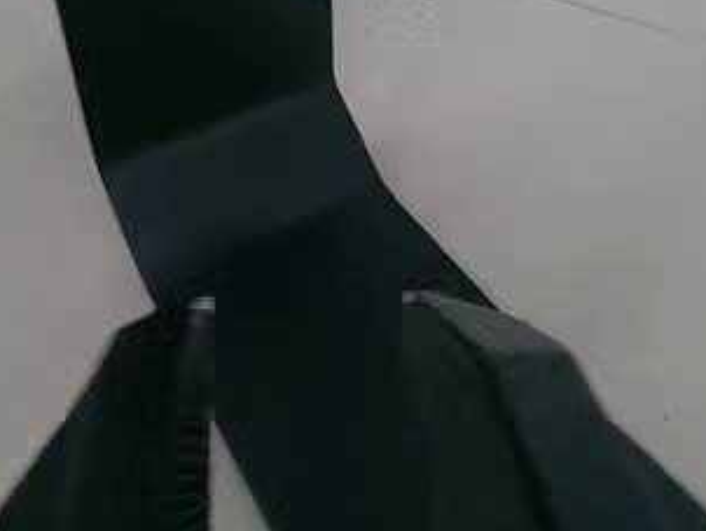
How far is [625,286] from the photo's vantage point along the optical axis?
17.1 centimetres

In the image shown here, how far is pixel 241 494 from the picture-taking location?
141 mm

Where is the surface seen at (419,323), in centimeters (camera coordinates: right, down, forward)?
(0.7, 0.6, 9.8)

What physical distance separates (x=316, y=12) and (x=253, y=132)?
0.084ft

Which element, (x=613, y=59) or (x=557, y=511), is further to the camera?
(x=613, y=59)

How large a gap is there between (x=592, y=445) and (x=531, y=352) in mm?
11

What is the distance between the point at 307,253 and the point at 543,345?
0.311 ft

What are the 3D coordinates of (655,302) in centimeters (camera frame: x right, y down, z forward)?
(5.1, 0.6, 16.8)

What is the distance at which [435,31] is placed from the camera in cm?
22.4

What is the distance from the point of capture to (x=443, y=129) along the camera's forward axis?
200 millimetres

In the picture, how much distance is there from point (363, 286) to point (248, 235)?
0.96 inches

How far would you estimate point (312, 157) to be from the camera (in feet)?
0.594

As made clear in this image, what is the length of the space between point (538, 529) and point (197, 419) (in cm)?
2.8

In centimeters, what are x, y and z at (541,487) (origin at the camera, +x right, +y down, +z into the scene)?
(1.3, 1.6, 6.8)

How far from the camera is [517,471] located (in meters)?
0.069

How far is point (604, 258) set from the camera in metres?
0.176

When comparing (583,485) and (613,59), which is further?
(613,59)

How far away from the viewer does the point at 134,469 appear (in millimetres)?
70

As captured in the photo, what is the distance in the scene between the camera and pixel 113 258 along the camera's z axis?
0.178 metres

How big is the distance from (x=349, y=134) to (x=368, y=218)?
19mm
